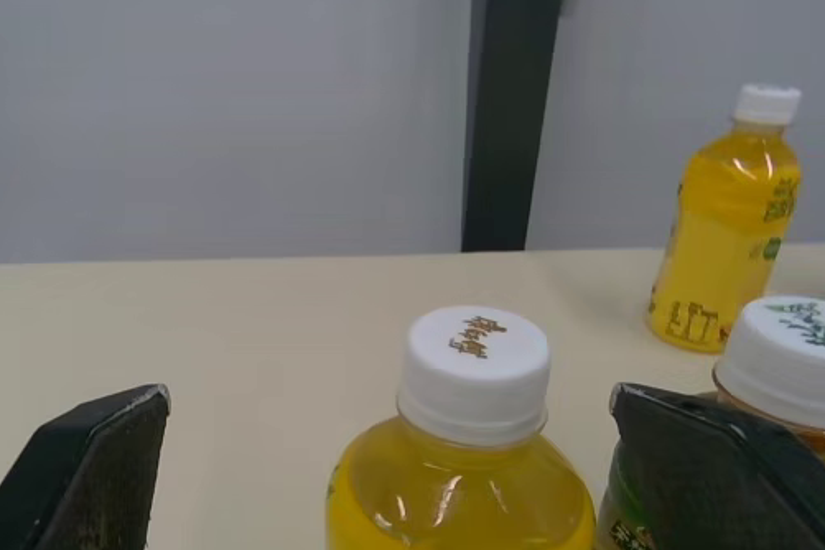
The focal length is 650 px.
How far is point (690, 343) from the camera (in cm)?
41.3
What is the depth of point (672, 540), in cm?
8.5
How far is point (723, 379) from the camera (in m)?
0.140
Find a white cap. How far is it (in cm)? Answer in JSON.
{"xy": [473, 387], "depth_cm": 11.7}
